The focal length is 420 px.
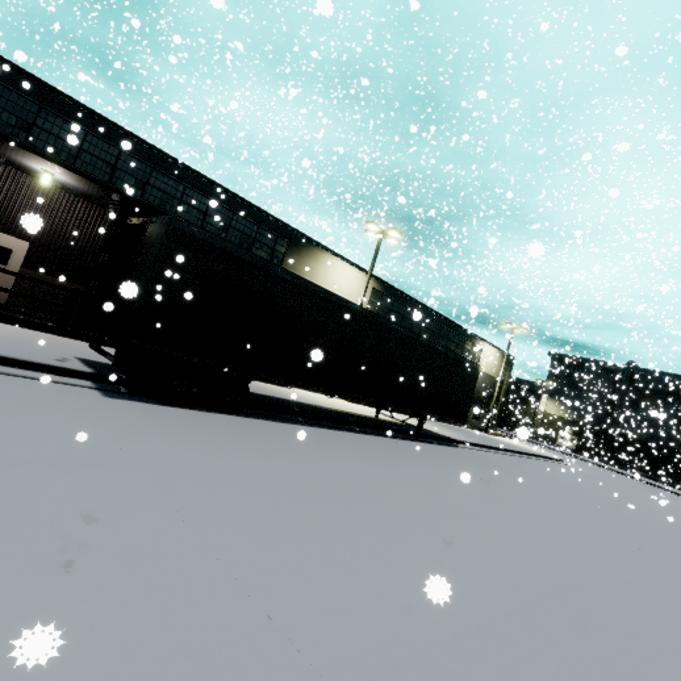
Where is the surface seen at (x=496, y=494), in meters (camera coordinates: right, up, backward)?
(3.97, -3.90, -10.74)

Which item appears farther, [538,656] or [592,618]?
[592,618]

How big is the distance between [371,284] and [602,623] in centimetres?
2285

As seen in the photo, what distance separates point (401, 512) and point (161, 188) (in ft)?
53.6

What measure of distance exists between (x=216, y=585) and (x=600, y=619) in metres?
4.52

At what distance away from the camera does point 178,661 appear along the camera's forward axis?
256 cm

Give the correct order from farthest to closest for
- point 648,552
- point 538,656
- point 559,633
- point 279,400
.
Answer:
point 279,400 > point 648,552 > point 559,633 > point 538,656

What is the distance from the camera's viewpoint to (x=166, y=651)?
2.62 metres

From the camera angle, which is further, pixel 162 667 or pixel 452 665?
pixel 452 665

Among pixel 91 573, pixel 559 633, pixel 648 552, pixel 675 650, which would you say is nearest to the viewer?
pixel 91 573

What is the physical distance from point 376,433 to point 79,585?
41.9ft

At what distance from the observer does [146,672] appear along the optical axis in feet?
8.00

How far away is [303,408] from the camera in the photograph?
46.0ft

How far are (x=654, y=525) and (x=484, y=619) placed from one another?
13.8 m

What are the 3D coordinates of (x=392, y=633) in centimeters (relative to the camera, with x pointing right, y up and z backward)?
(42, -234, -348)

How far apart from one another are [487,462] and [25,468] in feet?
53.0

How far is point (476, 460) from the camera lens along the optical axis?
54.4 ft

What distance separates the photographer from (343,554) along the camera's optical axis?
4645 millimetres

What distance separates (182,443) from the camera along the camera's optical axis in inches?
272

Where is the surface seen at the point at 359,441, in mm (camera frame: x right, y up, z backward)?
(590, -2959, -12622)

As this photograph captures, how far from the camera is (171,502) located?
15.2 feet

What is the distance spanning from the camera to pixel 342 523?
18.1 feet
